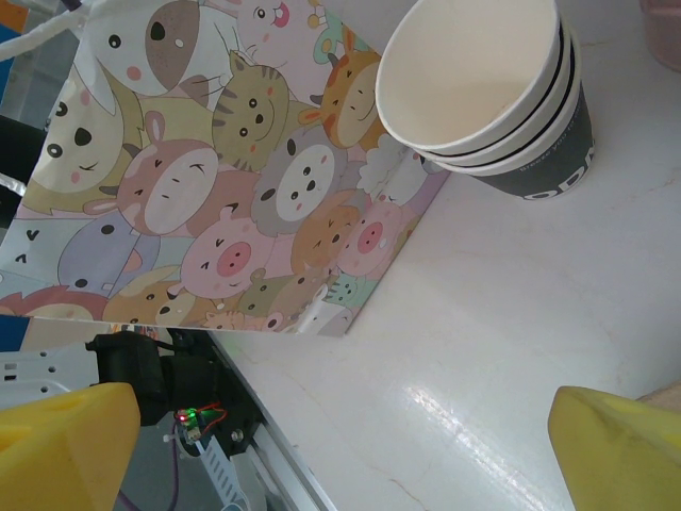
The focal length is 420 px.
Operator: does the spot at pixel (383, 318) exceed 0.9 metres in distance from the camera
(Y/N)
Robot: N
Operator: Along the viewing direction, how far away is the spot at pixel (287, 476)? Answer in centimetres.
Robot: ~40.5 centimetres
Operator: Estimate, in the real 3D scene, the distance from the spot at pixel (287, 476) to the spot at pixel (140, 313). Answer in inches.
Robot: ~10.2 inches
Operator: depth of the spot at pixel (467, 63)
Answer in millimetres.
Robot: ~226 millimetres
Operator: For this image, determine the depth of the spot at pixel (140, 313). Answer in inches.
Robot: ~9.1 inches
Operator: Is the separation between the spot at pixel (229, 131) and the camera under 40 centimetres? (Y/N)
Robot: Y
